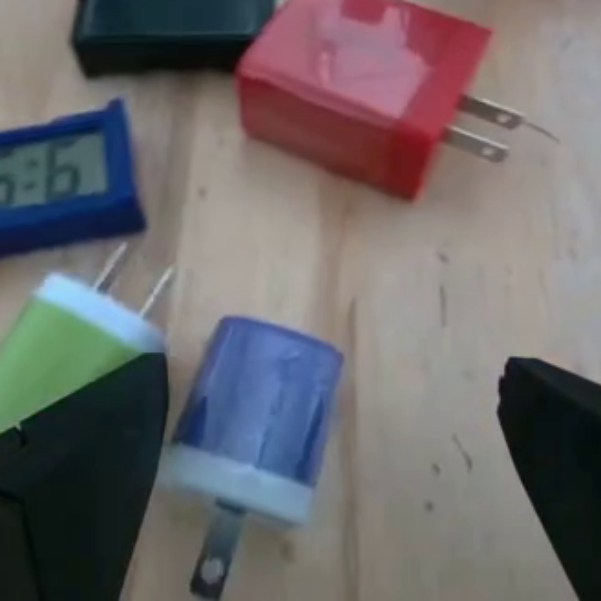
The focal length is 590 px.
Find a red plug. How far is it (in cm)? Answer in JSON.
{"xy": [360, 79], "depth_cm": 14.7}
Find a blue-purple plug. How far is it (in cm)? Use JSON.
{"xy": [256, 406], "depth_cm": 10.8}
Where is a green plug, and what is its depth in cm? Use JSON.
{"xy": [52, 355], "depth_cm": 11.1}
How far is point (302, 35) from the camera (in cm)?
15.3
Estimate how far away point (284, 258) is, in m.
0.15
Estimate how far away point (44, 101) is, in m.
0.18
